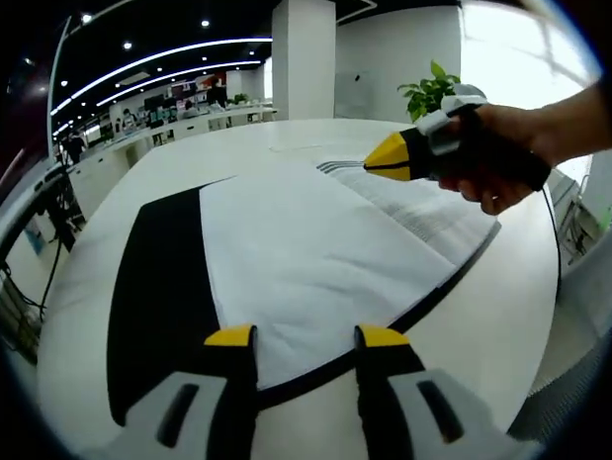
depth of the spot at pixel (x=460, y=114): 13.4 cm.
est. distance the spot at pixel (x=217, y=301) to the spot at pixel (x=246, y=73): 760.6 cm.
the spot at pixel (x=217, y=301)-the spot at pixel (x=212, y=105) closer to camera: The spot at pixel (x=217, y=301).
the spot at pixel (x=256, y=71) depth: 538.3 cm.
lens-to-spot at pixel (x=294, y=211) distance: 23.1 cm.
distance from the spot at pixel (x=294, y=211) to the spot at pixel (x=256, y=71): 759.1 cm.
z offset the spot at pixel (x=246, y=73) from the spot at pixel (x=263, y=142): 475.4 cm.
the spot at pixel (x=263, y=142)–the spot at pixel (x=460, y=114) distance: 49.4 cm.
